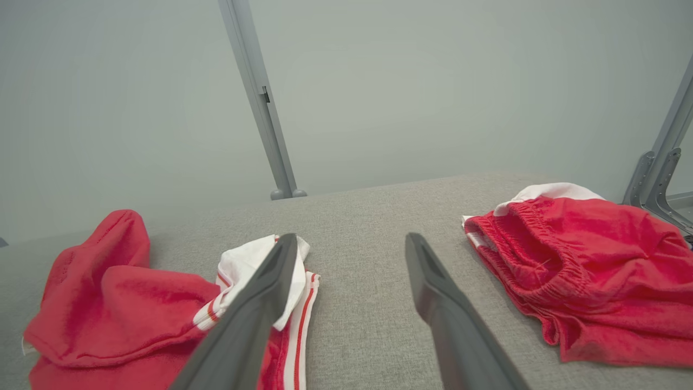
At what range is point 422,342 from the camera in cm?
18.9

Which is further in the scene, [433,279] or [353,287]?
[353,287]

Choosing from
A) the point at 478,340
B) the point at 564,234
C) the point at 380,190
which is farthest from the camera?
the point at 380,190

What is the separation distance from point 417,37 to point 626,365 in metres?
0.615

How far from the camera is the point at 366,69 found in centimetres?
58.8

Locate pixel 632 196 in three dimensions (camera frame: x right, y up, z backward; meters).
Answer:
(0.819, 0.055, -0.730)

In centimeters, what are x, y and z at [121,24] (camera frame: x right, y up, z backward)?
(-48.0, 41.0, -54.5)

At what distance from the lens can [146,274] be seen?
195 mm

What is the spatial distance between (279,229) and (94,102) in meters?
0.668

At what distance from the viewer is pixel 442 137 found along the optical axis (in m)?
0.667

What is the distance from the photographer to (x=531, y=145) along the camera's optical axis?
0.677 metres

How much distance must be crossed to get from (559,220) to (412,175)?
1.680 feet

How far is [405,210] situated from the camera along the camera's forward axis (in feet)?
1.118

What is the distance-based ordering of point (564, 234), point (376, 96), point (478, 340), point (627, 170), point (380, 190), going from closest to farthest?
point (478, 340), point (564, 234), point (380, 190), point (376, 96), point (627, 170)

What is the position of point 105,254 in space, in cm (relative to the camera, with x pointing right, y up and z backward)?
(-23.6, -3.8, -25.6)

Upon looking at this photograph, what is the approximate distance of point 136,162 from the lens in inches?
28.05

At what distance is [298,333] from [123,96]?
29.82 inches

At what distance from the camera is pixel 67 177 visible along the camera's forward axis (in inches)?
28.73

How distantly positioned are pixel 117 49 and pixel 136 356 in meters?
0.722

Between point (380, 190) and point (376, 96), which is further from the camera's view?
point (376, 96)

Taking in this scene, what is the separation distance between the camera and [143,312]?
17.2 centimetres

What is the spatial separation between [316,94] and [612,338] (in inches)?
24.68
